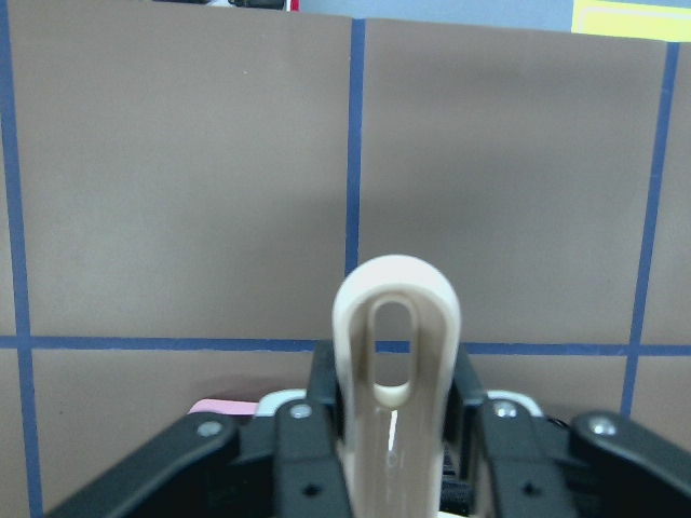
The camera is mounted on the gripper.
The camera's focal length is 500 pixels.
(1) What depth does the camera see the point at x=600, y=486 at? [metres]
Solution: Roughly 0.103 metres
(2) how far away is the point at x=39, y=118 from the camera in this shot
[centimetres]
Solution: Roughly 37.7 centimetres
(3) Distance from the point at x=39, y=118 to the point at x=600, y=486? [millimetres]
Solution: Roughly 426 millimetres
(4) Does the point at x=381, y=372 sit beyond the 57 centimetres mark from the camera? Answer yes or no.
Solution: No
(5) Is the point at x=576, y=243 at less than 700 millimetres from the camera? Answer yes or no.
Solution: Yes
